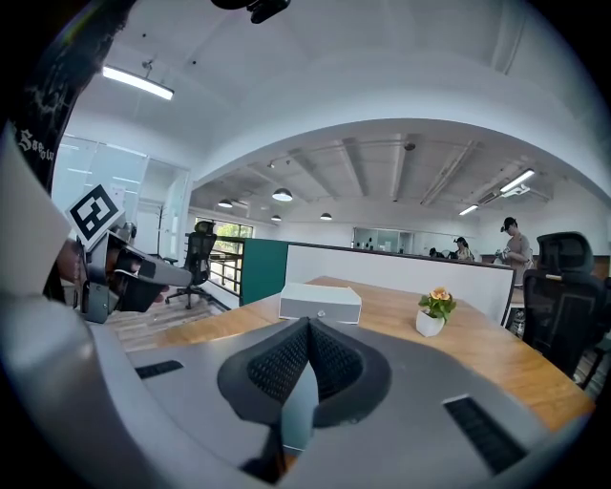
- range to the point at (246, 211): 5.55 m
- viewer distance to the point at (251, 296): 1.56 m
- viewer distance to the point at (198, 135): 2.09 m
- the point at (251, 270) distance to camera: 1.54 m
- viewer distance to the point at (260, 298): 1.49 m
